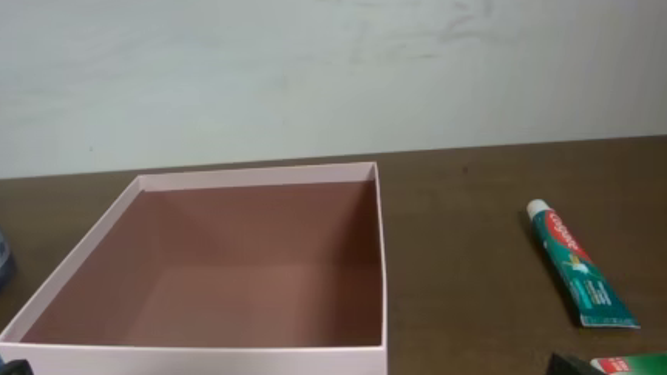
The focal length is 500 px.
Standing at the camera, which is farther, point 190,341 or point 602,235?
point 602,235

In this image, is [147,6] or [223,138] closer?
[147,6]

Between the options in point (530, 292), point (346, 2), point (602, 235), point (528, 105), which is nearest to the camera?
point (530, 292)

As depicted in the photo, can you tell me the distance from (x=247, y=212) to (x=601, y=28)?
42.6cm

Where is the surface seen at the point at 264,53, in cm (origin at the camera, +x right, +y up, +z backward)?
(-8.1, 15.5, -58.0)

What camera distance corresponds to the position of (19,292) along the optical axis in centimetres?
42.2

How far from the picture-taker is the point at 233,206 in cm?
40.1

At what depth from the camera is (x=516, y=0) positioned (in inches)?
21.61

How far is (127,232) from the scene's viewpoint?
1.191 feet

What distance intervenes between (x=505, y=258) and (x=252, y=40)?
0.358 meters

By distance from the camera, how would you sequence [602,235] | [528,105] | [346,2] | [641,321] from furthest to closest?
[528,105] → [346,2] → [602,235] → [641,321]

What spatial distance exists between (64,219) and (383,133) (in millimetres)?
388

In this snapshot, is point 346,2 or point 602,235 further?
point 346,2

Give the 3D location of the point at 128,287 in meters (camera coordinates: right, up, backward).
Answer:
(-0.157, -0.077, -0.367)

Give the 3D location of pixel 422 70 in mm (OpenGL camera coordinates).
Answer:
(98, 132, -586)

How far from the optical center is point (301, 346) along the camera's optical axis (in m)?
0.344

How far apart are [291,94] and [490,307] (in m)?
0.346

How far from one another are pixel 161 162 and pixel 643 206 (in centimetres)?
53.7

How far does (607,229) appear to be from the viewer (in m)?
0.449

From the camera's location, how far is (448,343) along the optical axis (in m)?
0.339

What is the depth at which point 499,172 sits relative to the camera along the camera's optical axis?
22.09 inches

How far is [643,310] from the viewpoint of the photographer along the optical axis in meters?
0.357

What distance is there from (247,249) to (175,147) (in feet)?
0.901
